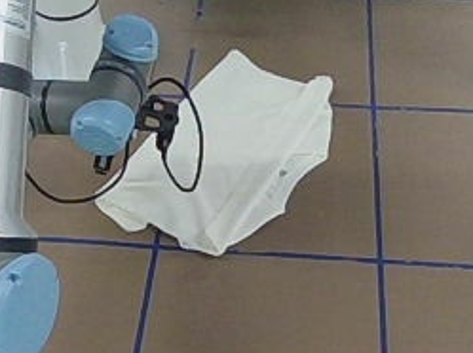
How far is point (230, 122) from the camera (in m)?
1.415
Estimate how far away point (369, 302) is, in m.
1.185
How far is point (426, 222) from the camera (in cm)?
128.5
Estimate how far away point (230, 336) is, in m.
1.141
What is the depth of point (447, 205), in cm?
130.8
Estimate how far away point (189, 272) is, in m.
1.220
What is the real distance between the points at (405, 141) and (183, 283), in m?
0.547
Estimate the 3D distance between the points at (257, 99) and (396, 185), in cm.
34.2
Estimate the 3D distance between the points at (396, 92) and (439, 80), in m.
0.104
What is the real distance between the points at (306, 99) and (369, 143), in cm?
16.1
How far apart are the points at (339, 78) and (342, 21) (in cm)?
21.6
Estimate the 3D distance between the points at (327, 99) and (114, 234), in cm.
53.0
